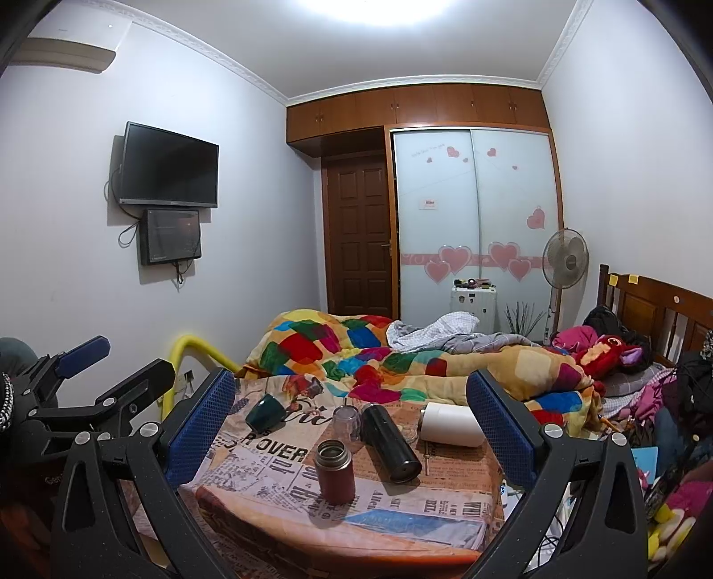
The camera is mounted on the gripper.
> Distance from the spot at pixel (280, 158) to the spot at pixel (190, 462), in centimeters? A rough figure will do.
276 centimeters
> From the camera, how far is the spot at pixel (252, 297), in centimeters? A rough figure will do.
211 centimeters
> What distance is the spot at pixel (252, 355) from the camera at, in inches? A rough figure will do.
46 inches
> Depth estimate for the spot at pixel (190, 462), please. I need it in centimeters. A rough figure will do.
8 centimeters
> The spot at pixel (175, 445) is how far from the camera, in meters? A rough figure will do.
0.07 meters
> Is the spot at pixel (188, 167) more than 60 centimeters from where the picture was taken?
yes
